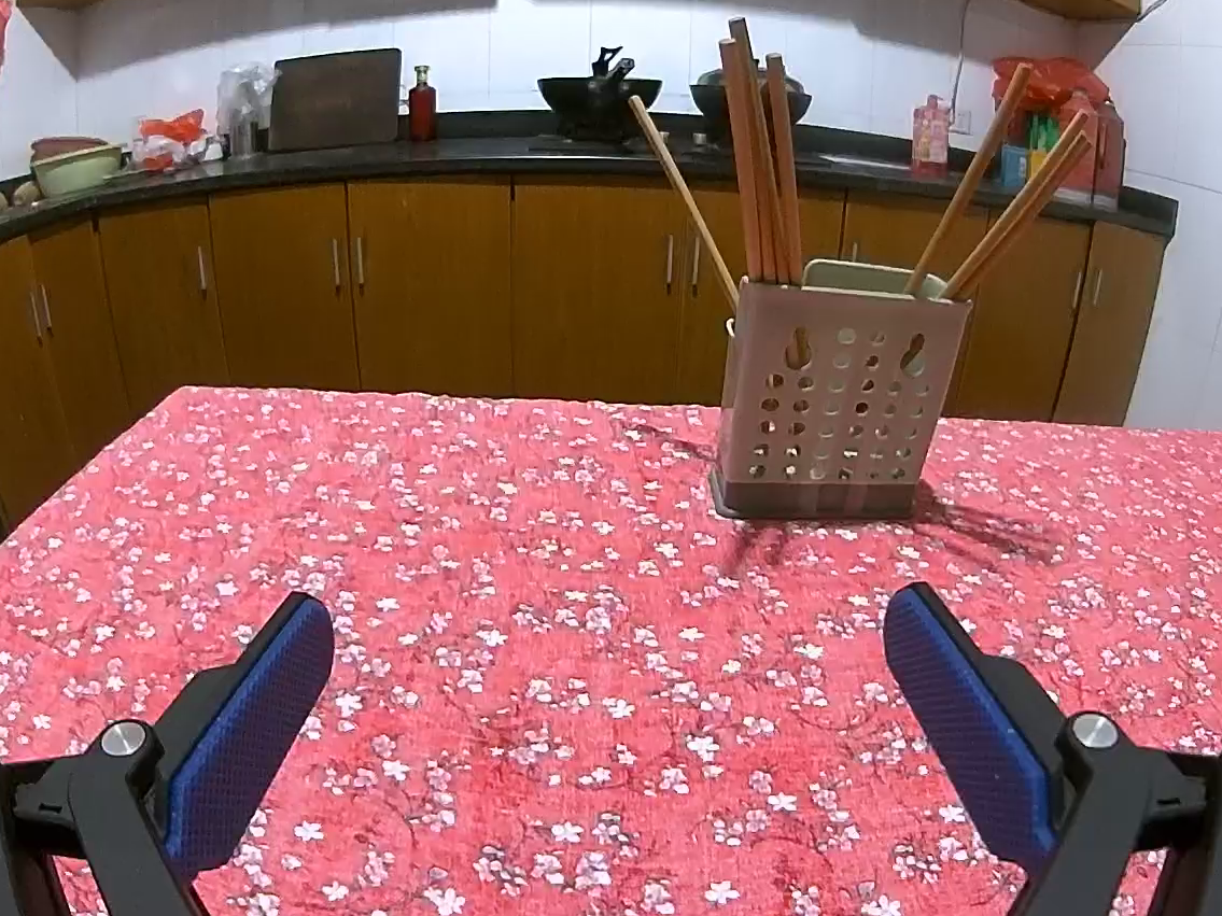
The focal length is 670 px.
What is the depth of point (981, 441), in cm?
48.9
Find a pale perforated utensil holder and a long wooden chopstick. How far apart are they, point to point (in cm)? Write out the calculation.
Pale perforated utensil holder: at (824, 430), depth ≈ 36.6 cm
Long wooden chopstick: at (1075, 143), depth ≈ 25.4 cm
Offset across the image ≈ 18.3 cm
Depth offset = 36.6 - 25.4 = 11.2 cm
Straight-line distance = sqrt(offset across the image^2 + depth offset^2) = sqrt(18.3^2 + 11.2^2) = 21.5 cm
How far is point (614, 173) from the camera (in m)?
1.379
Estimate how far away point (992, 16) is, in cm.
171.3
